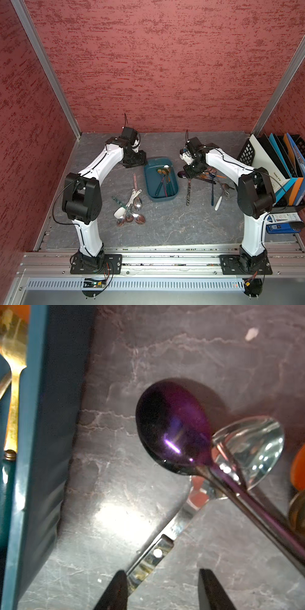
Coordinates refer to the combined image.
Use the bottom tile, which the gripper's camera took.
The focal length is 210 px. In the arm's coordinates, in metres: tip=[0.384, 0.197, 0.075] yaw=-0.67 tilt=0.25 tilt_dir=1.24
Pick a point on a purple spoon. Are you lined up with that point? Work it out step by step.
Purple spoon: at (174, 425)
Where the gripper would land: (170, 518)
Offset right in the image ≈ 0.002 m
Offset up in the image ≈ 0.064 m
Image right, in the arm's axes = (cos(yaw), sin(yaw)) = (cos(-0.67), sin(-0.67)) = (0.784, -0.621)
Image up, in the arm's axes = (-sin(yaw), cos(yaw)) = (0.621, 0.784)
Move = offset right · image right + offset up · image up = 0.002 · (0.784, -0.621) + 0.064 · (0.621, 0.784) = (0.041, 0.049) m
Goal = tip + move = (0.384, 0.197) + (0.041, 0.049) = (0.425, 0.246) m
Length of the move = √(0.041² + 0.049²) = 0.064 m
Lined up (within 0.02 m)? 0.064 ≥ 0.02, so no
